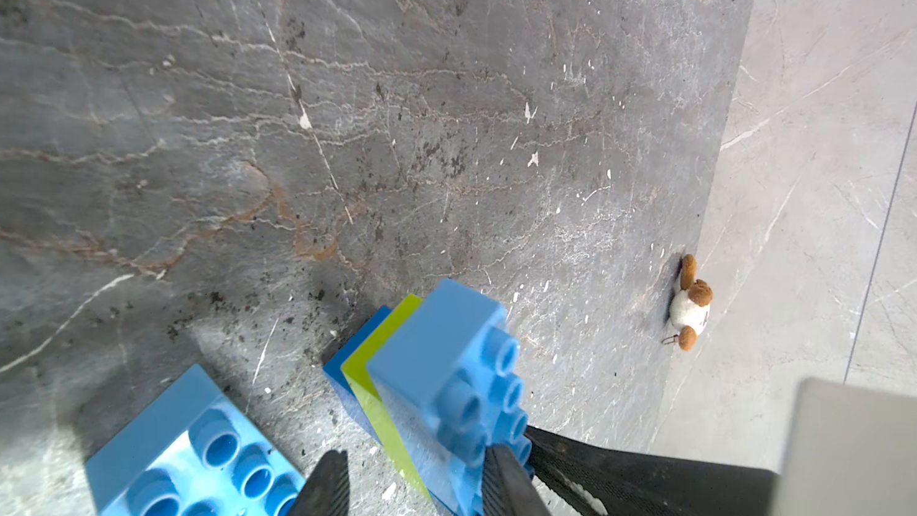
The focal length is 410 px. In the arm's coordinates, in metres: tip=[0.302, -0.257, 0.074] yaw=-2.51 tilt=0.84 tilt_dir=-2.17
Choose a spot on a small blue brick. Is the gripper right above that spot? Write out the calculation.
Small blue brick: pixel (332, 370)
Going straight down, the gripper lands at: (284, 379)
Offset right in the image ≈ 0.018 m
Offset up in the image ≈ -0.003 m
Image right, in the arm's axes = (cos(yaw), sin(yaw)) = (cos(-2.51), sin(-2.51)) = (-0.807, -0.590)
Image up, in the arm's axes = (-sin(yaw), cos(yaw)) = (0.590, -0.807)
Move = offset right × image right + offset up × image up = 0.018 × (-0.807, -0.590) + (-0.003) × (0.590, -0.807) = (-0.016, -0.008) m
Goal = tip + move = (0.302, -0.257) + (-0.016, -0.008) = (0.286, -0.265) m
Distance to move = √((-0.016)² + (-0.008)²) = 0.018 m
Lined up (within 0.02 m)? 0.018 < 0.02, so yes
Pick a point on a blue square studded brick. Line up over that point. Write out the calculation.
Blue square studded brick: pixel (192, 485)
Going straight down, the gripper lands at: (284, 379)
Offset right in the image ≈ -0.034 m
Offset up in the image ≈ -0.006 m
Image right, in the arm's axes = (cos(yaw), sin(yaw)) = (cos(-2.51), sin(-2.51)) = (-0.807, -0.590)
Image up, in the arm's axes = (-sin(yaw), cos(yaw)) = (0.590, -0.807)
Move = offset right × image right + offset up × image up = -0.034 × (-0.807, -0.590) + (-0.006) × (0.590, -0.807) = (0.024, 0.025) m
Goal = tip + move = (0.302, -0.257) + (0.024, 0.025) = (0.326, -0.232) m
Distance to move = √(0.024² + 0.025²) = 0.035 m
Lined up already (within 0.02 m)? 0.035 ≥ 0.02, so no
